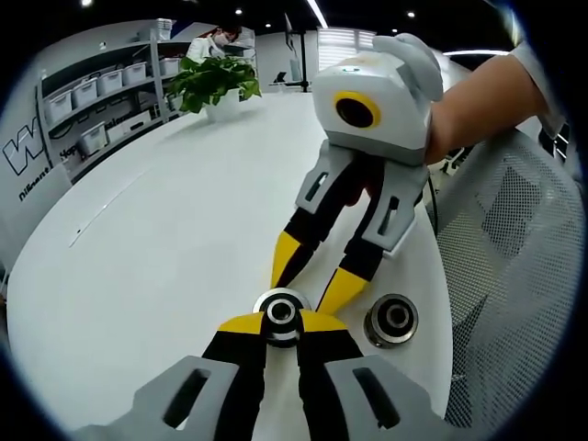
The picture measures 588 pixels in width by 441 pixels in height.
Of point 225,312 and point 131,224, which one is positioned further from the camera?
point 131,224

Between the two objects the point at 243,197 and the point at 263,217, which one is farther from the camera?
the point at 243,197

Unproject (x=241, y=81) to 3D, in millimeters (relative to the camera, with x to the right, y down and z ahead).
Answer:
(-176, -519, 557)

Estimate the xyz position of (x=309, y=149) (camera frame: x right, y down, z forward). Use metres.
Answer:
(0.041, -0.152, 0.379)

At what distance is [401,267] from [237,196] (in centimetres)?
22.1

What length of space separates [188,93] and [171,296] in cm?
70.9

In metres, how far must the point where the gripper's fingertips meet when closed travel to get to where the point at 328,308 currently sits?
0.02

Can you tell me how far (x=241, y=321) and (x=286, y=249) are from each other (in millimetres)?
68

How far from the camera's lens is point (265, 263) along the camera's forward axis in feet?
0.58

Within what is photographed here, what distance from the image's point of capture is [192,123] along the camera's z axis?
72.1cm

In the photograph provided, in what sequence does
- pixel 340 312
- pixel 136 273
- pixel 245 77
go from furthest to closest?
1. pixel 245 77
2. pixel 136 273
3. pixel 340 312

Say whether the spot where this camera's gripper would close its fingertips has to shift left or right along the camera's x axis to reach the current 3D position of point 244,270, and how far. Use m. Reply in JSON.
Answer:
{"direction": "left", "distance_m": 0.044}

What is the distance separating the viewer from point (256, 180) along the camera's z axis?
0.946 ft

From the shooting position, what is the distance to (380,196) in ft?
0.39

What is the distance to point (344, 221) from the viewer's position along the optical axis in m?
0.22

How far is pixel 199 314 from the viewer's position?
138mm

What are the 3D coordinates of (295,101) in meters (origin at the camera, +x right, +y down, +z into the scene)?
(0.035, -0.705, 0.969)

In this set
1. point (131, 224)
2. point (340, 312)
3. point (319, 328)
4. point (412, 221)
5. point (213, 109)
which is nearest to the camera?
point (319, 328)

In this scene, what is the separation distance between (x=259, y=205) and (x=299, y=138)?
0.27 m

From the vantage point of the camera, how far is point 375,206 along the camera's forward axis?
120 millimetres

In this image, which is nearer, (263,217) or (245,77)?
(263,217)

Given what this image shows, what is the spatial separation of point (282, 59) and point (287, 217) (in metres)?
5.46

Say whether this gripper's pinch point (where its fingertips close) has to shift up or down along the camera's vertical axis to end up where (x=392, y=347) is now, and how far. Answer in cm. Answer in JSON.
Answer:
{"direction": "down", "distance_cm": 3.8}

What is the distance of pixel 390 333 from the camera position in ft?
0.35

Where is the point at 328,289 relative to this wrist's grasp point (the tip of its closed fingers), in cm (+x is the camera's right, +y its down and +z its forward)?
(2.3, -1.4, 0.7)

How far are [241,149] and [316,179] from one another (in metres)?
0.31

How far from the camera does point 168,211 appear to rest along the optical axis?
24.3cm
